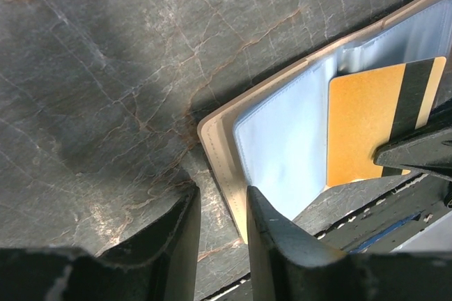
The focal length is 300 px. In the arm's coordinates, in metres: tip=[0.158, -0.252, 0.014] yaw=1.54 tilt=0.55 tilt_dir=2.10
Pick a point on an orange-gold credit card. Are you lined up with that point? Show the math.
Orange-gold credit card: pixel (380, 98)
Spot straight below the gripper: (221, 192)
Error right in the picture ≈ 0.086 m
Error up in the picture ≈ 0.037 m
Picture right, in the arm's axes = (cos(yaw), sin(yaw)) = (cos(1.54), sin(1.54)) = (0.031, 1.000)
Picture up, in the arm's axes = (-sin(yaw), cos(yaw)) = (-1.000, 0.031)
Move = error right · picture right + error up · picture up = 0.086 · (0.031, 1.000) + 0.037 · (-1.000, 0.031) = (-0.034, 0.087) m
Goal = tip + move = (0.158, -0.252) + (-0.034, 0.087) = (0.124, -0.165) m
Distance to move = √((-0.034)² + 0.087²) = 0.093 m
Lined up (within 0.02 m)? 0.093 ≥ 0.02, so no
